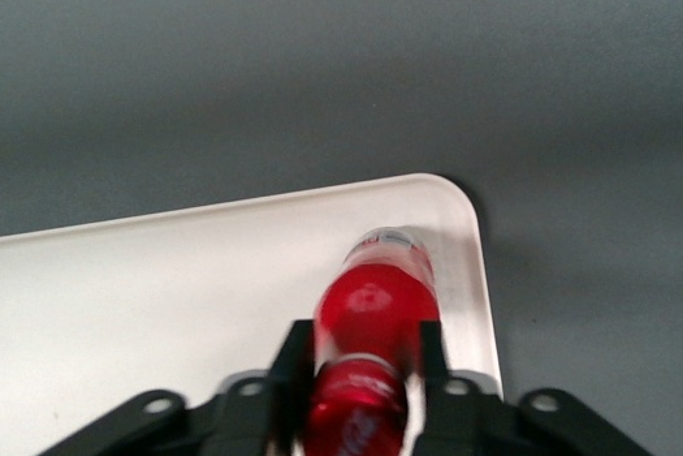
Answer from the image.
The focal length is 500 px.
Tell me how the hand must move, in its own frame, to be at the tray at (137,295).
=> left: 16.0 cm, down: 4.9 cm and forward: 17.3 cm
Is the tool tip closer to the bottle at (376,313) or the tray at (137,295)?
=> the bottle
